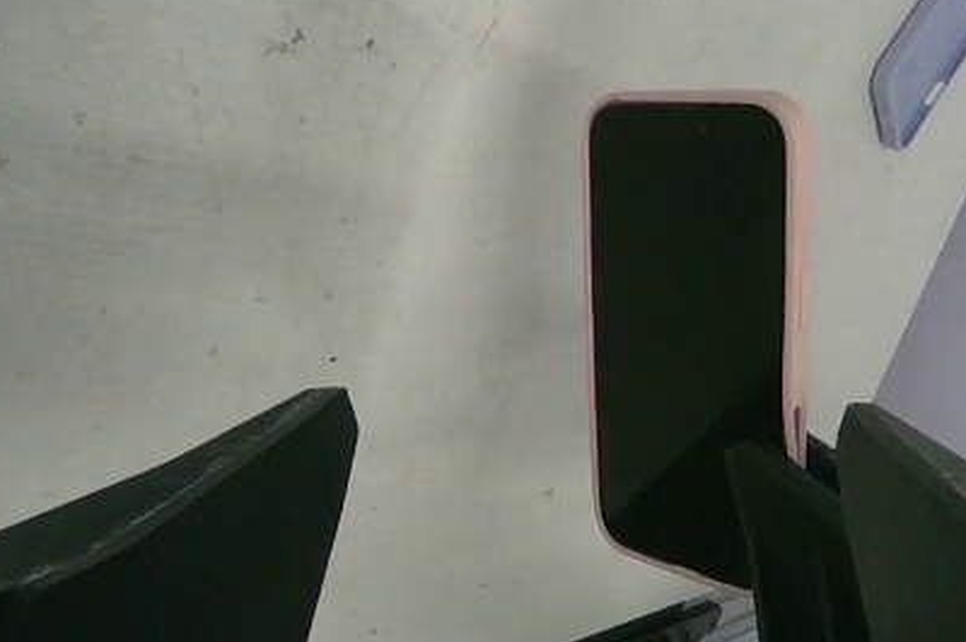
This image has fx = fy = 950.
[request] Tell me the actual length of the phone. Report lengths in metres. Number only.
[reply] 0.139
[request] Find the depth of the pink case. Report lengths in metres. Number only.
[reply] 0.255
